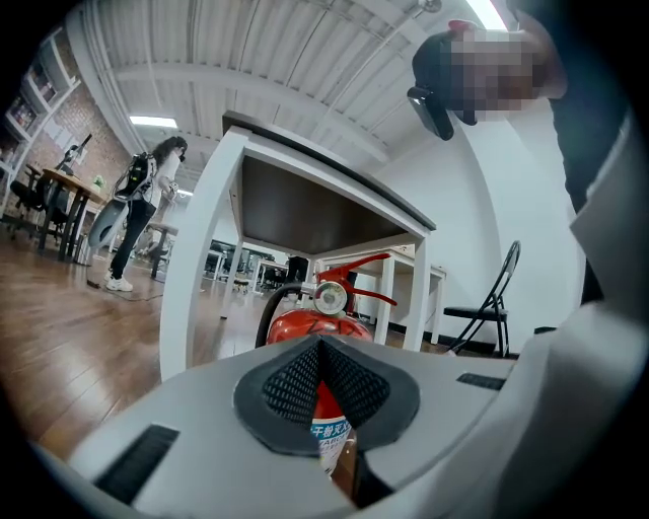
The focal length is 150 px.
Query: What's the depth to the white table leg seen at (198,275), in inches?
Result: 9.0 inches
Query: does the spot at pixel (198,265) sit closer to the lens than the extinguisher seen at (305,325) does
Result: no
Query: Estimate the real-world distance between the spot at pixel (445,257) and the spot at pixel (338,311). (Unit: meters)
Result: 1.912 meters
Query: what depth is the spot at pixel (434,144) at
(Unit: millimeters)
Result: 1692 millimeters
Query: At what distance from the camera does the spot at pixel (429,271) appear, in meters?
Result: 0.556 meters
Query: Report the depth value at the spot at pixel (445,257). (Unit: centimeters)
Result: 148.7 centimeters
